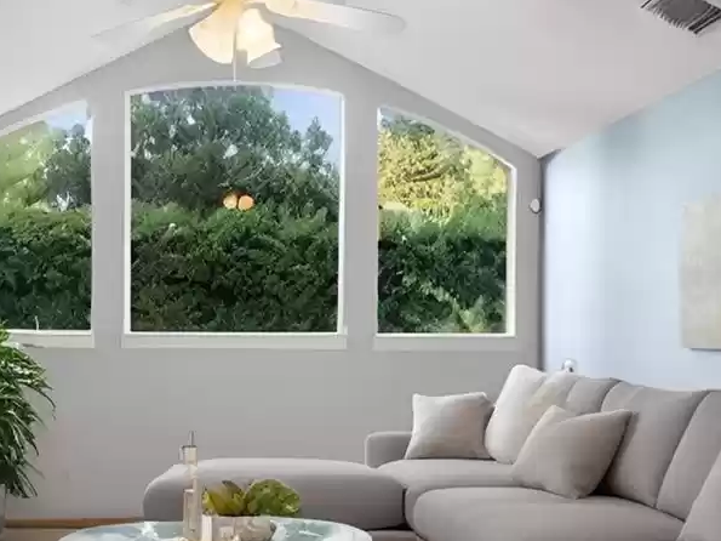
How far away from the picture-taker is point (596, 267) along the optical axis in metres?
7.30

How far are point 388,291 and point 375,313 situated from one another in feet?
0.61

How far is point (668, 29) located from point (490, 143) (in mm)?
2939

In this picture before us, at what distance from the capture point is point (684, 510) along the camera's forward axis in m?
4.74

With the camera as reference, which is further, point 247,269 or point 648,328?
point 247,269

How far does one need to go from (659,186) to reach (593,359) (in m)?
1.29

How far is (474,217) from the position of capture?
27.4ft

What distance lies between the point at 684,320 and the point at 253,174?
315cm

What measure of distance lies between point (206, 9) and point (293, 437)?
407 cm

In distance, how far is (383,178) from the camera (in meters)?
8.24

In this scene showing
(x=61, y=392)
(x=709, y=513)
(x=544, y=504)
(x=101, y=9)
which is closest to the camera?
(x=709, y=513)

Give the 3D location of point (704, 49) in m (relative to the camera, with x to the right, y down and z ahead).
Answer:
(1.40, -0.91, 5.49)

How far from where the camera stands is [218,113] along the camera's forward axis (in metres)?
8.17

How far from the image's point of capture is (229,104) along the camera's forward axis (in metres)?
8.18

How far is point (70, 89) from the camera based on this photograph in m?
7.92

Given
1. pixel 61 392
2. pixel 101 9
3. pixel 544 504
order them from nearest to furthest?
pixel 544 504 < pixel 101 9 < pixel 61 392

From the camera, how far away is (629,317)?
679 cm

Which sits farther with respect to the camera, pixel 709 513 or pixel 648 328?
pixel 648 328

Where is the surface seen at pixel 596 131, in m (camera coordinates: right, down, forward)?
(1.29, -0.76, 7.30)

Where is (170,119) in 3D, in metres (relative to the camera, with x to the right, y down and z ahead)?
(-1.20, -0.95, 8.12)

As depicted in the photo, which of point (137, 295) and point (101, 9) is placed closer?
point (101, 9)

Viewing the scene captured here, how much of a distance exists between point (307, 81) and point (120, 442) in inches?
98.7

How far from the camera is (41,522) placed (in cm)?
768
